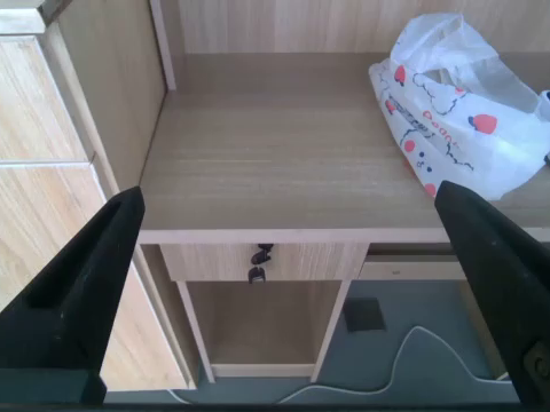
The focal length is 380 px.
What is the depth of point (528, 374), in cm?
8.3
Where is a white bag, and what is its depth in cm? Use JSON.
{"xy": [476, 141], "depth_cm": 41.5}
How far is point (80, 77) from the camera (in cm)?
32.6
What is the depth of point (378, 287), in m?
1.118
